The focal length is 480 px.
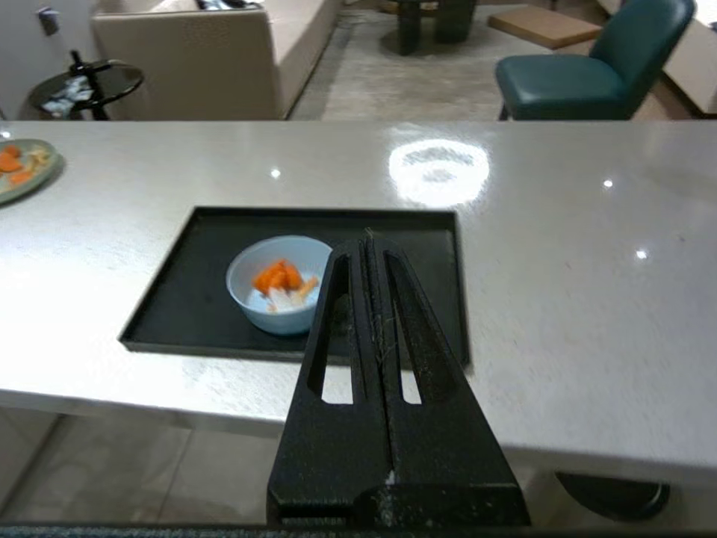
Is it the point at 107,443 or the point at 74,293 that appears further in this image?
the point at 107,443

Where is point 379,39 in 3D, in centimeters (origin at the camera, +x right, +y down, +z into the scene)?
(16.2, -180.9, 382.6)

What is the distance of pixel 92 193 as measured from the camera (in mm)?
718

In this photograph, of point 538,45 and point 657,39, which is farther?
point 538,45

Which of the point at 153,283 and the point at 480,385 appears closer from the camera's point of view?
the point at 480,385

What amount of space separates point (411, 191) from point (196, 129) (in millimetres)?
441

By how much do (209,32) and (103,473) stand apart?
1849mm

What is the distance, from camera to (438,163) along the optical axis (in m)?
0.746

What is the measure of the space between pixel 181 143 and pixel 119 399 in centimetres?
52.5

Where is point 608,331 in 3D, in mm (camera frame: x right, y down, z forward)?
(250, 63, 499)

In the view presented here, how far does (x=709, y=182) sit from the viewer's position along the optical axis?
68.8 cm

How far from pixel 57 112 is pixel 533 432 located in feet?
6.263

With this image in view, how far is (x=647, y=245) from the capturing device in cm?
59.4

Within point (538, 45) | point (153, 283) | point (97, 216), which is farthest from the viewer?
point (538, 45)

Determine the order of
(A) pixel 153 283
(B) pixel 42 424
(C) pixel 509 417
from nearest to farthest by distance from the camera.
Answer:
(C) pixel 509 417
(A) pixel 153 283
(B) pixel 42 424

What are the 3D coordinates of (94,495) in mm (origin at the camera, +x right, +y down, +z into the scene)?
(-693, 595, 1215)

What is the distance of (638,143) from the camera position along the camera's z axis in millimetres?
771

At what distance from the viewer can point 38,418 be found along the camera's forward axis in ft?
3.996

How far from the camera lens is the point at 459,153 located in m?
0.767

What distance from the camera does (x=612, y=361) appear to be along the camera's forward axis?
1.551 ft

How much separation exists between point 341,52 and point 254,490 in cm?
329.6

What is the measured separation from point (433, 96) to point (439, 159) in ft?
7.913

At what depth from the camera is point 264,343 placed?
0.491 meters
